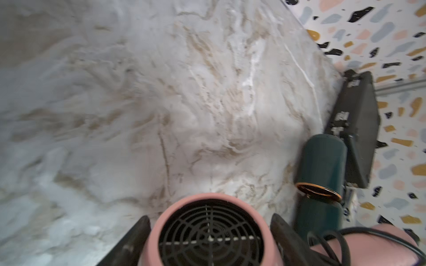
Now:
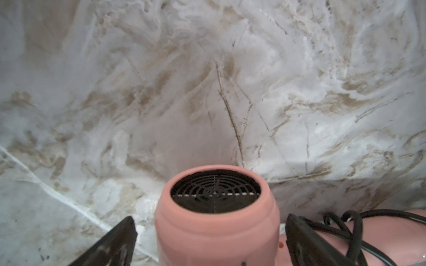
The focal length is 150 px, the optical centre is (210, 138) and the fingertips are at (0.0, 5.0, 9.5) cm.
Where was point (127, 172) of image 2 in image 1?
[52, 190]
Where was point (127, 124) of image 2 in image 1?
[68, 142]
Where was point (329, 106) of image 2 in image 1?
[222, 153]
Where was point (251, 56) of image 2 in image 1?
[181, 115]
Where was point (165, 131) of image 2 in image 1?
[107, 154]
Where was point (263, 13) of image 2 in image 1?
[189, 95]
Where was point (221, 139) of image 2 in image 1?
[154, 166]
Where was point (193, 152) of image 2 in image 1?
[129, 174]
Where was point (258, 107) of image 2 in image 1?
[183, 147]
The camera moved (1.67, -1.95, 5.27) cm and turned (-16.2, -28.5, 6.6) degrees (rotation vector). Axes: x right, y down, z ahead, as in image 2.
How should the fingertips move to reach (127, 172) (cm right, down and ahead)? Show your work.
Match in image 1: (52, 190)
Lens distortion: small
With the camera's turn undone = (52, 190) rotated by (16.2, 28.5, -6.6) degrees = (168, 146)
Shift in x = 168 - 127 = 41 px
Pixels from centre = 168 - 210 = -42 px
Depth = (focal length × move right - pixels from centre × move ahead) / shift = (150 × 1.67 - (-42) × 5.27) / 41 = (250.5 - (-221.34)) / 41 = 471.84 / 41 = 11.5 cm
Right of the camera = (x - centre x) × depth / focal length = (127 - 210) × 11.5 / 150 = -6.4 cm
Down from the camera = (y - centre y) × depth / focal length = (172 - 138) × 11.5 / 150 = 2.6 cm
Offset = (right, down, depth) - fingertips = (-6.4, 2.6, 11.5) - (0.0, 5.0, 9.5) = (-6.4, -2.4, 2.0) cm
Between the fingers? no
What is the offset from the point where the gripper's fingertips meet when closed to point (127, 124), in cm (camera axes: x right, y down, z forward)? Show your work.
Match in image 1: (68, 142)
Lens distortion: small
With the camera's turn undone = (68, 142) rotated by (16.2, 28.5, -6.6) degrees = (168, 111)
Shift in x = 168 - 127 = 41 px
Pixels from centre = 168 - 210 = -42 px
Depth = (focal length × move right - pixels from centre × move ahead) / shift = (150 × 1.67 - (-42) × 5.27) / 41 = (250.5 - (-221.34)) / 41 = 471.84 / 41 = 11.5 cm
Right of the camera = (x - centre x) × depth / focal length = (127 - 210) × 11.5 / 150 = -6.4 cm
Down from the camera = (y - centre y) × depth / focal length = (124 - 138) × 11.5 / 150 = -1.1 cm
Offset = (right, down, depth) - fingertips = (-6.4, -1.1, 11.5) - (0.0, 5.0, 9.5) = (-6.4, -6.1, 2.0) cm
Between the fingers? no
